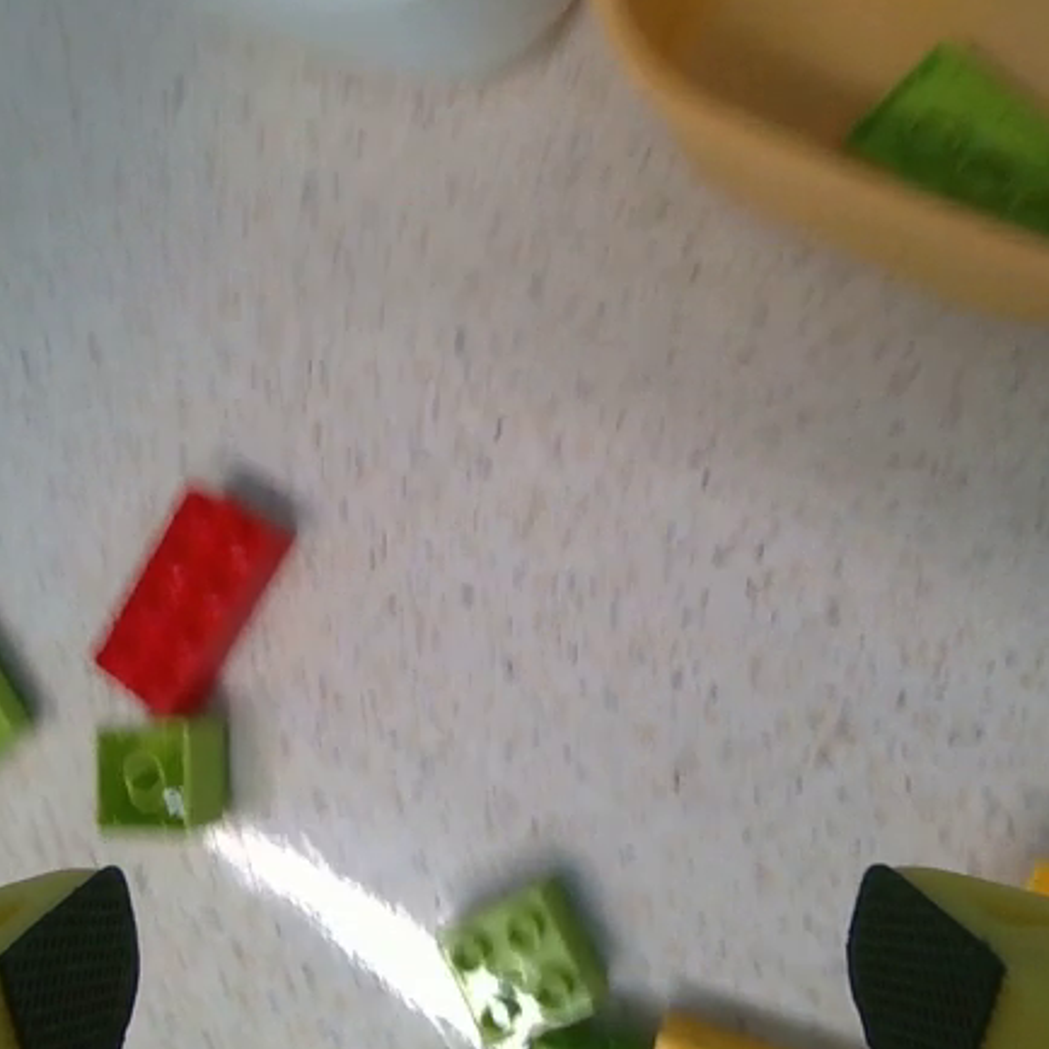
**Question:** Which side of the long red brick at 192,600, left or right in the camera view, faces away from the green stud brick at 528,951?
**Answer:** left

**Question:** Pushing the green stud brick at 528,951 away from the long red brick at 192,600: left or right, camera view?
**Answer:** right

